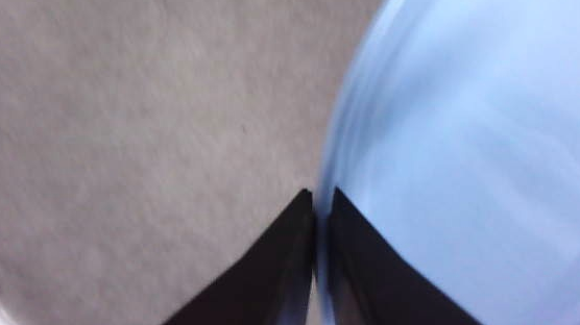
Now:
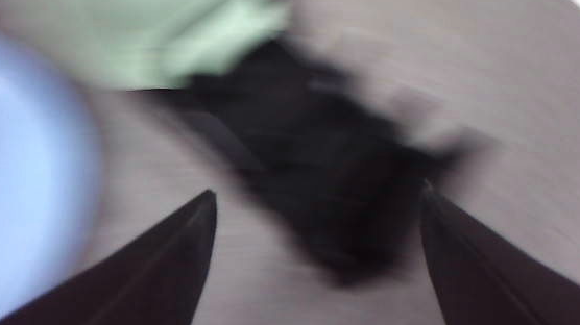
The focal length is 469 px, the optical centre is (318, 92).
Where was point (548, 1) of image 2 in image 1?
out of view
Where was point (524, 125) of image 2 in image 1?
out of view
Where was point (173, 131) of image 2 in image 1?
out of view
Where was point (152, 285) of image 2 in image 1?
on the gripper
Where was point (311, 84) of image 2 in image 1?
out of view
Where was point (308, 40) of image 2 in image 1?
out of view
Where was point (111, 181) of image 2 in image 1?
out of view
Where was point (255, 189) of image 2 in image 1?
out of view
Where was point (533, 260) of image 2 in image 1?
on the gripper
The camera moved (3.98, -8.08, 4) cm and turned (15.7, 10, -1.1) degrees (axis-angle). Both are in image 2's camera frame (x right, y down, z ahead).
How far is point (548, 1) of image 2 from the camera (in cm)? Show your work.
In image 1: out of view, so can't triangulate
Depth by eye ≈ 55.2 cm
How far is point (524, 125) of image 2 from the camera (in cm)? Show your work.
In image 1: out of view, so can't triangulate
Depth by eye ≈ 44.8 cm
